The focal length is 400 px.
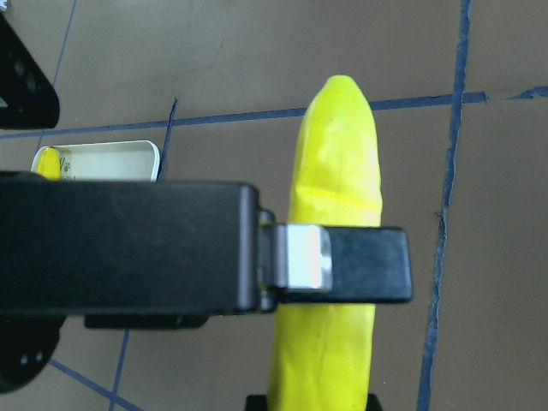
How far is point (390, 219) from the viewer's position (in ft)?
1.25

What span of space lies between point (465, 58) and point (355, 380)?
1.163ft

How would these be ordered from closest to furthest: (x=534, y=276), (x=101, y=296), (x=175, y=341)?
(x=101, y=296)
(x=534, y=276)
(x=175, y=341)

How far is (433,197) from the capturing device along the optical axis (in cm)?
36.2

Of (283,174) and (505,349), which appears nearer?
(505,349)

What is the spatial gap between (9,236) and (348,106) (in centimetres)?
10.3

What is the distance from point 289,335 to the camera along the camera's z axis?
0.12 meters

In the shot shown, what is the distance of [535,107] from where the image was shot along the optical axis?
1.086ft

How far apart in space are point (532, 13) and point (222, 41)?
0.38 meters

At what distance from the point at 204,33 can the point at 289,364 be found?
22.62 inches

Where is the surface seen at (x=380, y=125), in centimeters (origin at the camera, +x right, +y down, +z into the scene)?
(10.8, -8.1, 40.5)

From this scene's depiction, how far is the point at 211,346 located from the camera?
46.9cm

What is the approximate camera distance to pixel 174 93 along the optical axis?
60.4 centimetres

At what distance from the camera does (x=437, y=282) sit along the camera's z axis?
347 mm

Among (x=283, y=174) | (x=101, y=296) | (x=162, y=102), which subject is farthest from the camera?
(x=162, y=102)

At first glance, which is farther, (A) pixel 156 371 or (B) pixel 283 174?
(A) pixel 156 371

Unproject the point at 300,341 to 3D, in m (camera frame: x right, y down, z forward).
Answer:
(0.008, 0.040, 0.115)

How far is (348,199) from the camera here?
0.408 ft

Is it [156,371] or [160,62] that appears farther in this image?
[160,62]

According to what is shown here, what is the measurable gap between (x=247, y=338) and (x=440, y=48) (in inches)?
14.33

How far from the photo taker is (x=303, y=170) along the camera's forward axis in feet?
0.42

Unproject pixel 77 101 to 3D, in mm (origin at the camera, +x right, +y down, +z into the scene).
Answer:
(-382, -199, 764)
